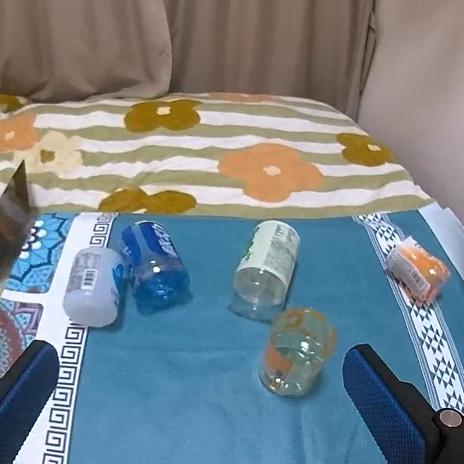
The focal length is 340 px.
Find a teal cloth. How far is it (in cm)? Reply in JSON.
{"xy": [178, 435], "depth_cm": 28.4}
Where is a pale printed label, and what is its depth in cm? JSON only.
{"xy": [274, 247], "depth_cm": 37.4}
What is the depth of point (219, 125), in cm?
106.8
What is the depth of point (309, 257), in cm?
44.8
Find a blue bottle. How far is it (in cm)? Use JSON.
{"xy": [160, 279], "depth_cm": 36.0}
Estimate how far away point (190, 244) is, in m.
0.460
